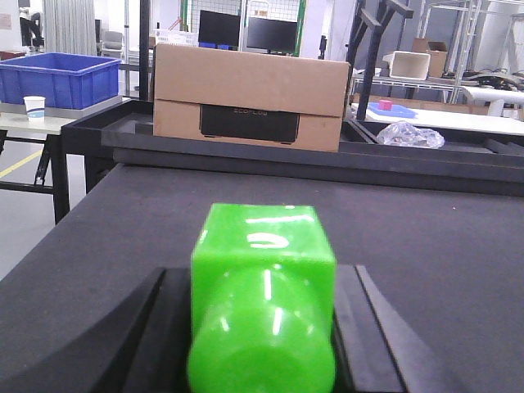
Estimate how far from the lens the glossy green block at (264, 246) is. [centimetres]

About 9.2 centimetres from the camera.

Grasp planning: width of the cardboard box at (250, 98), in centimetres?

roughly 21.0 centimetres

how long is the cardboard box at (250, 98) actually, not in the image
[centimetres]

I make the cardboard box at (250, 98) about 44.7 centimetres.

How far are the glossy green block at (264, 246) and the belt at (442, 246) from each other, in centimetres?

It's about 73.8 centimetres.

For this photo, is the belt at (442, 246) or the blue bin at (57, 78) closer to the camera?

Closer: the belt

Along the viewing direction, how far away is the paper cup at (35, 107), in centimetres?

Depth: 139.5 centimetres.

